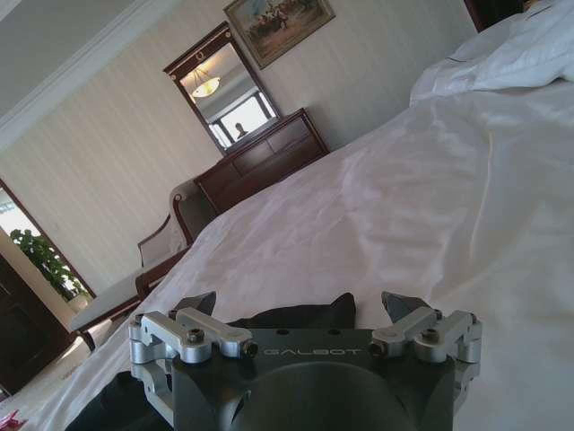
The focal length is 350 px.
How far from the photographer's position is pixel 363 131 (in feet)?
10.844

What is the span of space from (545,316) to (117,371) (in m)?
0.552

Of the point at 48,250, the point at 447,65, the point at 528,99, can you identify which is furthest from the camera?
the point at 48,250

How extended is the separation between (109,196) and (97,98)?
3.346 feet

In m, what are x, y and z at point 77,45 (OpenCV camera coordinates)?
(-1.897, -1.599, 3.213)

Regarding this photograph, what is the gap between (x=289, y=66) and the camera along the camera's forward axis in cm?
322.8

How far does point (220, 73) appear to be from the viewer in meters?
3.284

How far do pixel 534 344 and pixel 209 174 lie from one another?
120.92 inches

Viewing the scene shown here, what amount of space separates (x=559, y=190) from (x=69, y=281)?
557.3 cm

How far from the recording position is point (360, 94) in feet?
10.574

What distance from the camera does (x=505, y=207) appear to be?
35.8 centimetres

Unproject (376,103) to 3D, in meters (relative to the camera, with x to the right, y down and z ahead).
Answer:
(0.859, -1.058, 3.230)

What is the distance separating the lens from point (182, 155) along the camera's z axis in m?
3.603

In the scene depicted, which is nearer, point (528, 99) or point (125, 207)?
point (528, 99)

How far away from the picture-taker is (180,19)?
3.212m

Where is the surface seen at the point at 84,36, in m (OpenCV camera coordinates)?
(-1.795, -1.649, 3.150)

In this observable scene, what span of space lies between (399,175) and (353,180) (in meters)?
0.131

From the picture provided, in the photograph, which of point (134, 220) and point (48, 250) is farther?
point (48, 250)

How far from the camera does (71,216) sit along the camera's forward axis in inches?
156.28

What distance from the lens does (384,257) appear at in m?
0.421

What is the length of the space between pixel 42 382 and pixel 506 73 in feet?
15.022

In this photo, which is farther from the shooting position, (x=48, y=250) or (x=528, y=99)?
(x=48, y=250)

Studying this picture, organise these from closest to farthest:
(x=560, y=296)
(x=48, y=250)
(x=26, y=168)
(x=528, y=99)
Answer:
(x=560, y=296) < (x=528, y=99) < (x=26, y=168) < (x=48, y=250)
